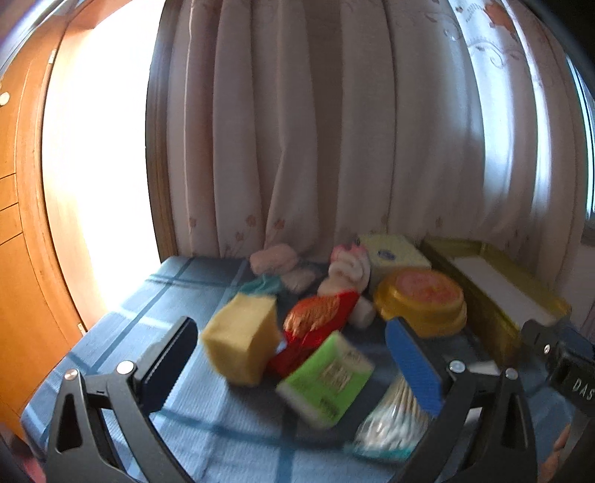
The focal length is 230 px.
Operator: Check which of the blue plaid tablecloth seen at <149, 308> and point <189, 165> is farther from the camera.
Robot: Point <189, 165>
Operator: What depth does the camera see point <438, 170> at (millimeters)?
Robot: Roughly 316 millimeters
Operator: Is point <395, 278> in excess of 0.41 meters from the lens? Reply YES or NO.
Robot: NO
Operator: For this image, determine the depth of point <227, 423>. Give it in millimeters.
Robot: Roughly 134 millimeters
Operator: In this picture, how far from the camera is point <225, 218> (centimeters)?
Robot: Roughly 37.3 centimeters
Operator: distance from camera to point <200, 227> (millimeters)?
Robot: Roughly 381 millimeters
